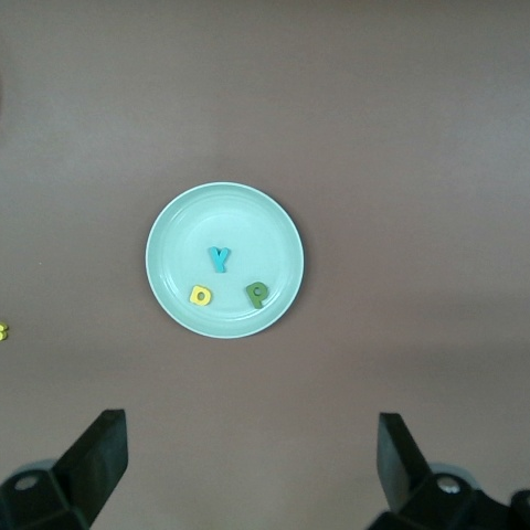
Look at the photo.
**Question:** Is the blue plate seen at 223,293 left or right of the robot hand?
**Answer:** Left.

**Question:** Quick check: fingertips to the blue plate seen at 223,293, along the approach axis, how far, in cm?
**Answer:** Approx. 40.4 cm.

